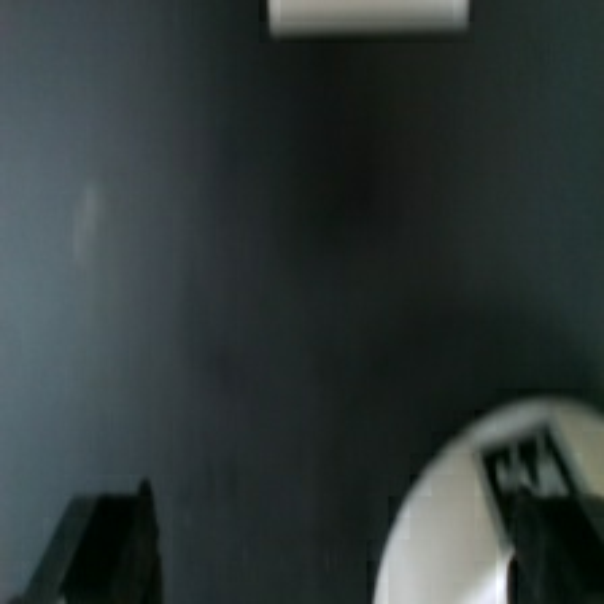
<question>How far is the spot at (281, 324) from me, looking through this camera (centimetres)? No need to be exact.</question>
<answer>Approx. 13 centimetres.</answer>
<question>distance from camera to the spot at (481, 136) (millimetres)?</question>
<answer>Approx. 117 millimetres.</answer>
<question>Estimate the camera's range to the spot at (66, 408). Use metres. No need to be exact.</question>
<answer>Approx. 0.14 metres.</answer>
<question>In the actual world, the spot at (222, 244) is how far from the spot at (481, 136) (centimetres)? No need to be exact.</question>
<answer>Approx. 7 centimetres.</answer>
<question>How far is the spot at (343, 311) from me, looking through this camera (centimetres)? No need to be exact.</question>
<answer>Approx. 13 centimetres.</answer>
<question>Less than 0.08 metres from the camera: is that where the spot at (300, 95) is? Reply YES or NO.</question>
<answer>NO.</answer>
